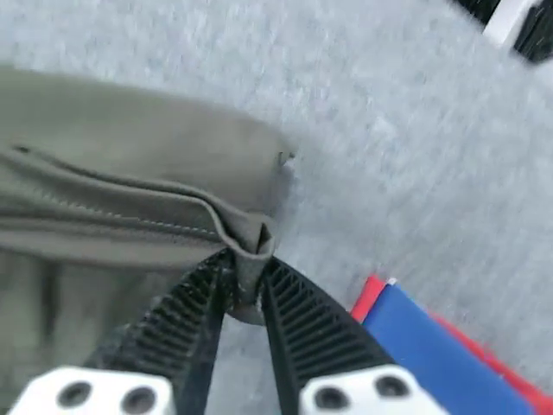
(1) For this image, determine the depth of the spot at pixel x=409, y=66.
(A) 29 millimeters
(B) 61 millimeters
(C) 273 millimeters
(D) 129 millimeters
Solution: C
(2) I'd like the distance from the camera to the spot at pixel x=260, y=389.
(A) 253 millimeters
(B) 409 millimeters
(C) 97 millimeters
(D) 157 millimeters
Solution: A
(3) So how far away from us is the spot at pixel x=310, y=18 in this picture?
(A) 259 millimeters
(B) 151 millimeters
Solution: A
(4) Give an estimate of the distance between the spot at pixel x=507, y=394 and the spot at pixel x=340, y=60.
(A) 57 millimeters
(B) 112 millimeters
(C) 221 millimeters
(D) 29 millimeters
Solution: C
